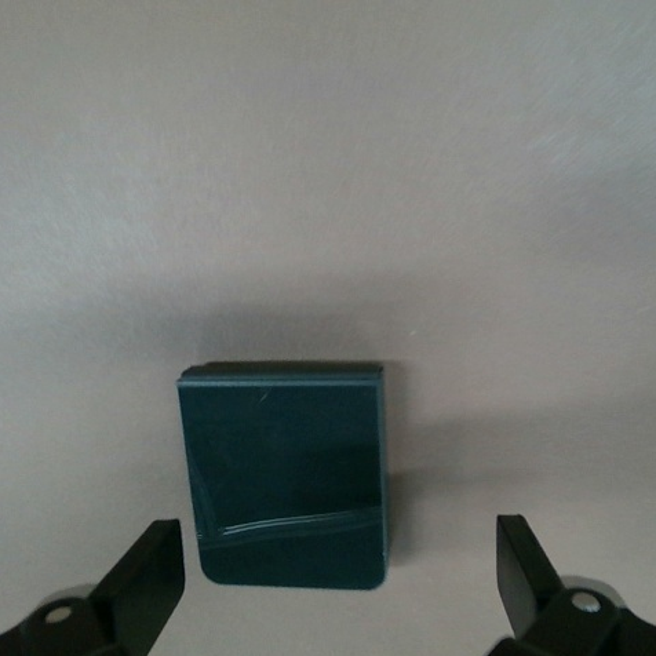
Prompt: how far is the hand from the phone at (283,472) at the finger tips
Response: 3.0 cm

